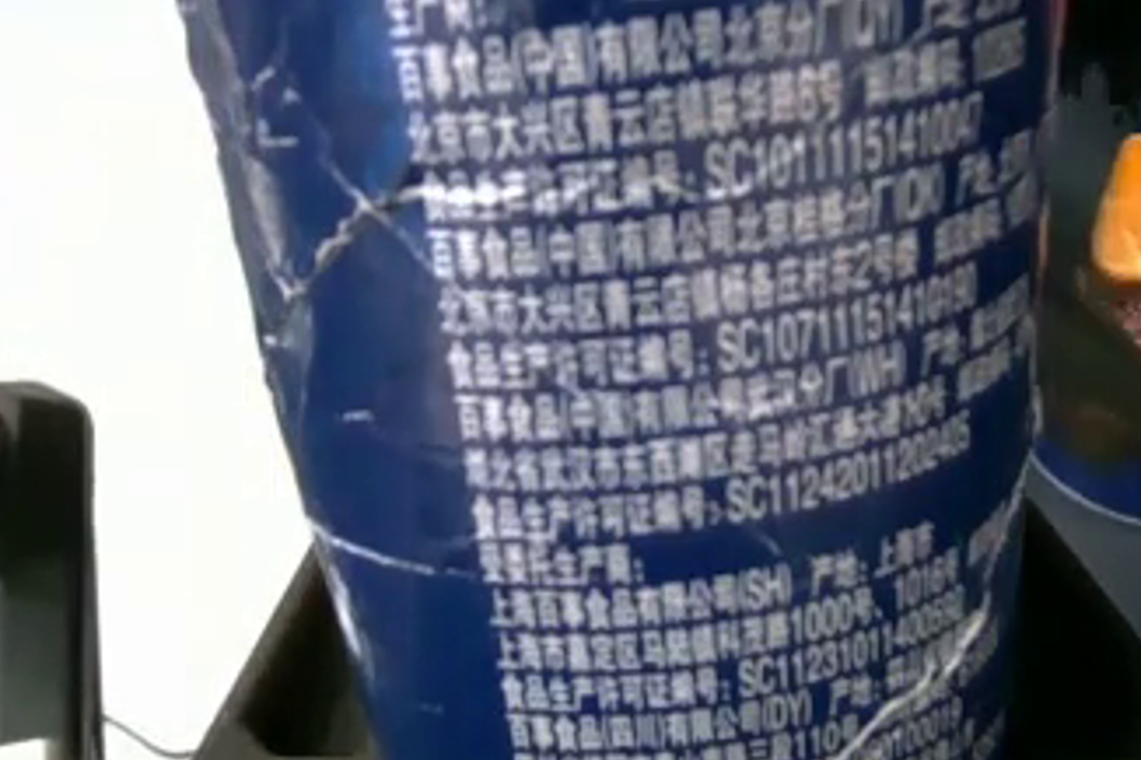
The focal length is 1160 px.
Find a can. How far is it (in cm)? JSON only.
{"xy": [628, 64], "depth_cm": 5.4}
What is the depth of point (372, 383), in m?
0.063
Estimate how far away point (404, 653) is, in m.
0.071
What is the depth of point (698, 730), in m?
0.069
